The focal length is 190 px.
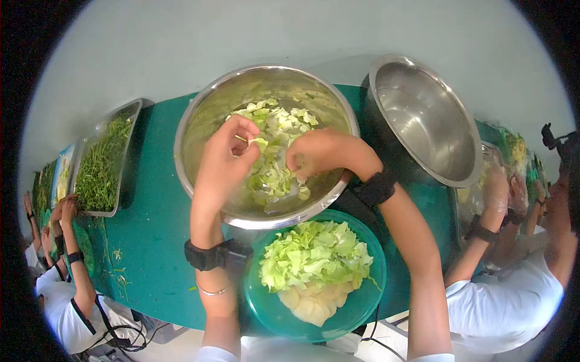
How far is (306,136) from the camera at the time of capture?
27.6 centimetres

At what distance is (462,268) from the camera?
0.306m

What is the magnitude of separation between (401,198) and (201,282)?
12.57 inches

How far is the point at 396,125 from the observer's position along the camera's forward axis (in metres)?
0.424

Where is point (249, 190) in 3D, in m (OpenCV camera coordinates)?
(-0.092, -0.004, 0.328)

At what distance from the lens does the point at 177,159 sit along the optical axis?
0.242 meters

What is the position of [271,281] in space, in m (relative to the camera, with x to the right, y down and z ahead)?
(-0.049, 0.148, 0.283)

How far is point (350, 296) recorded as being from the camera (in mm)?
323

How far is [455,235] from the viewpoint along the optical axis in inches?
14.22

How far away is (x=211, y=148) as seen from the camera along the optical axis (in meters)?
0.191

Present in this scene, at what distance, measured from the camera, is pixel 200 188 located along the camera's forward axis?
18.9 centimetres

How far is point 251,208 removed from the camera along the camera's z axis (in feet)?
1.081

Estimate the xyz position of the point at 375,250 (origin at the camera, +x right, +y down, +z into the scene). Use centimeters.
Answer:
(12.8, 10.0, 29.1)
